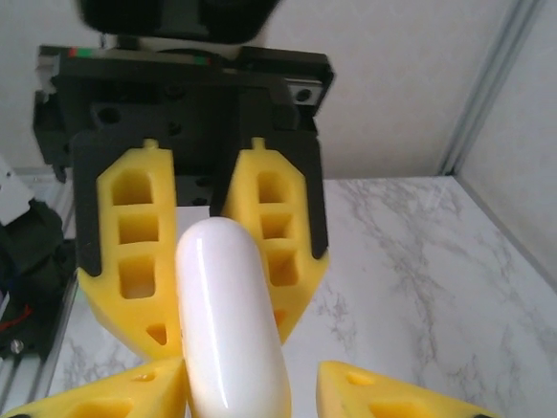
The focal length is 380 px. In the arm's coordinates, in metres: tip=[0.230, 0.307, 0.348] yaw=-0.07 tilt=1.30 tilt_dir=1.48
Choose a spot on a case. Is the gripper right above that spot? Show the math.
Case: at (230, 325)
Going straight down, the gripper lands at: (252, 375)
Gap right in the picture: about -0.006 m
Gap up in the picture: about 0.004 m
Picture right, in the arm's axes = (cos(yaw), sin(yaw)) = (cos(-0.07), sin(-0.07)) = (0.998, -0.070)
Picture up, in the arm's axes = (-sin(yaw), cos(yaw)) = (0.070, 0.998)
Move = gap right * picture right + gap up * picture up = -0.006 * (0.998, -0.070) + 0.004 * (0.070, 0.998) = (-0.006, 0.004) m
Goal = tip + move = (0.230, 0.307) + (-0.006, 0.004) = (0.224, 0.311) m
Length of the move = sqrt((-0.006)^2 + 0.004^2) = 0.007 m
Lined up (within 0.02 m)? 0.007 < 0.02, so yes
